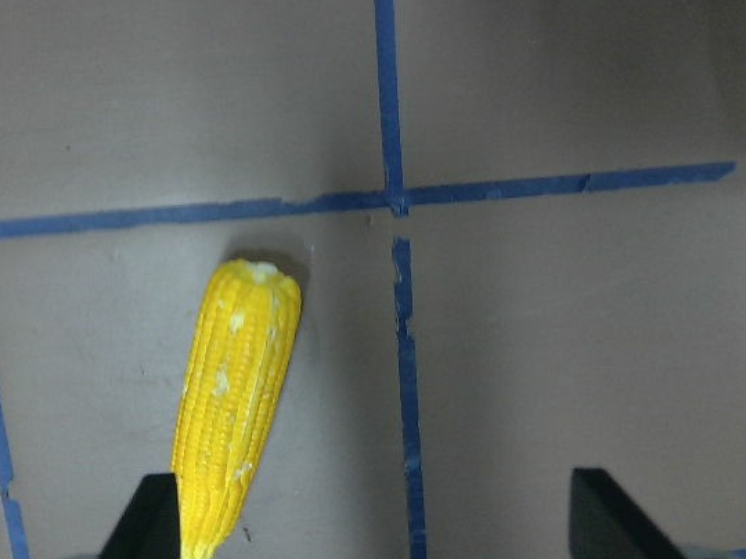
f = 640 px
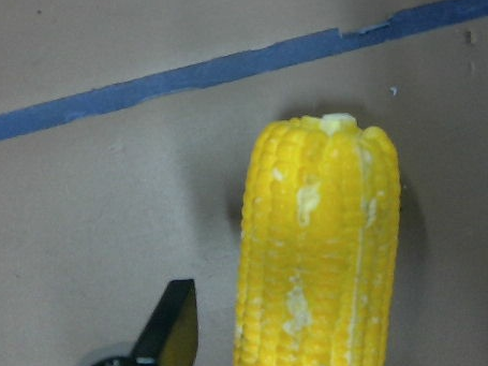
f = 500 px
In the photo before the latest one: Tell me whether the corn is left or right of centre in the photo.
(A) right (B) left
(B) left
